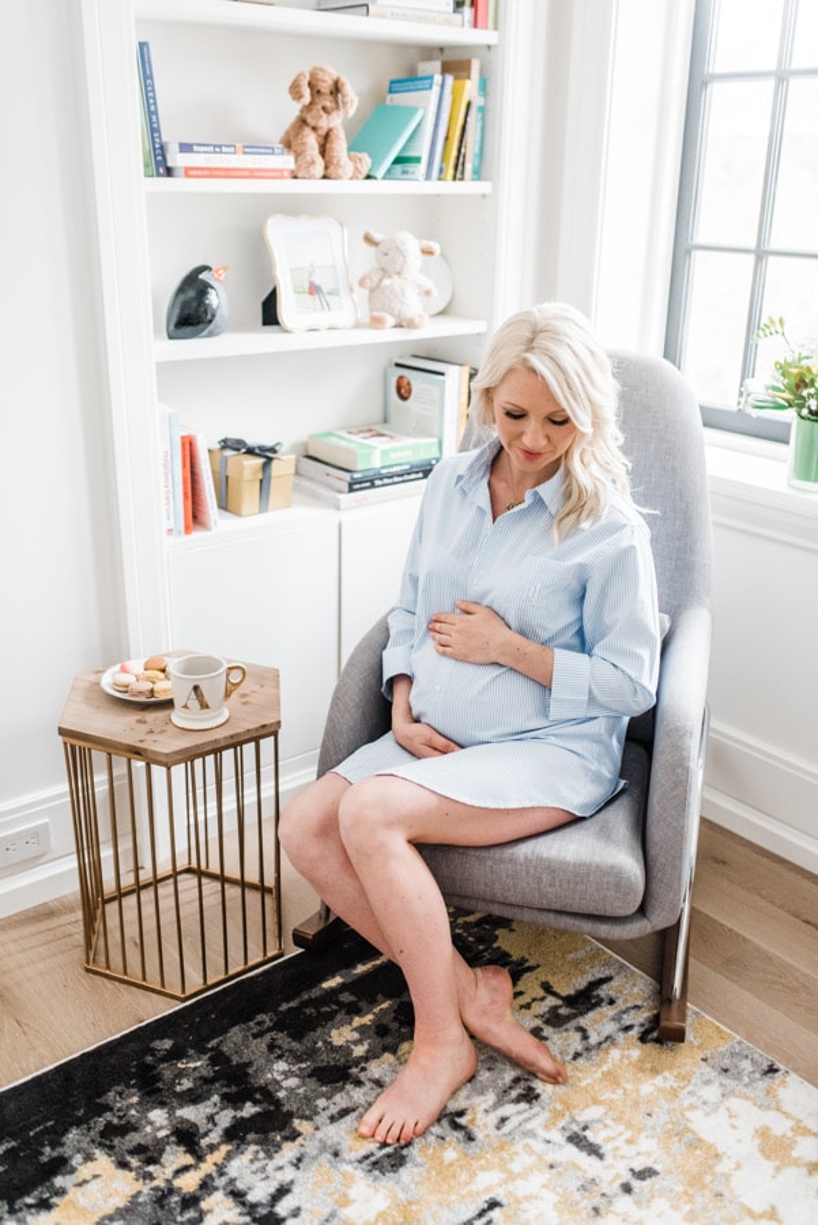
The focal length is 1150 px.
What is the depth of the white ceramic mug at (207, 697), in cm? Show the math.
Endpoints: (169, 673), (246, 673)
True size ≈ 12.9 cm
Apparent size = 246 − 169 = 77 px
Distance = focal length × true size / apparent size = 1150 × 12.9 / 77 = 192.7 cm
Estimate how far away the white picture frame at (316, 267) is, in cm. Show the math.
Endpoints: (302, 216), (319, 331)
True size ≈ 23.9 cm
Apparent size = √((319 − 302)² + (331 − 216)²) = 116 px
Distance = focal length × true size / apparent size = 1150 × 23.9 / 116 = 236.9 cm
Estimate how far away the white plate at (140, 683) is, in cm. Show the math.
Endpoints: (99, 683), (169, 679)
True size ≈ 12.4 cm
Apparent size = √((169 − 99)² + (683 − 679)²) = 70 px
Distance = focal length × true size / apparent size = 1150 × 12.4 / 70 = 203.7 cm
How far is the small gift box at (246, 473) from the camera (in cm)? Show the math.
Endpoints: (211, 471), (295, 471)
True size ≈ 17.4 cm
Apparent size = 295 − 211 = 84 px
Distance = focal length × true size / apparent size = 1150 × 17.4 / 84 = 238.2 cm
